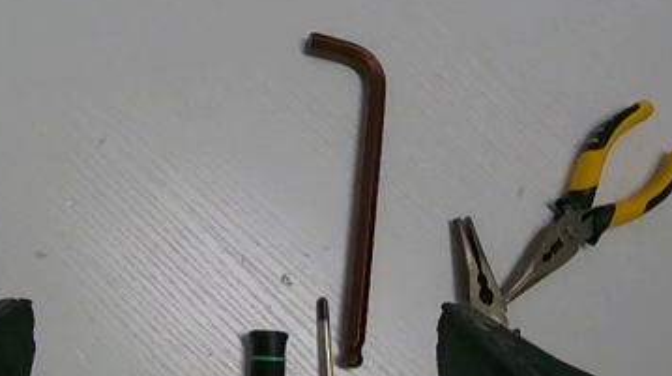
- One person says the pliers at pixel (x=581, y=221) is left of the brown L-shaped hex key at pixel (x=322, y=47) in the camera view; another says right. Which word did the mistaken person use: left or right?
- left
- If a sideways scanning beam hits the pliers at pixel (x=581, y=221) after the brown L-shaped hex key at pixel (x=322, y=47), is it travelling toward the left or right?
- right
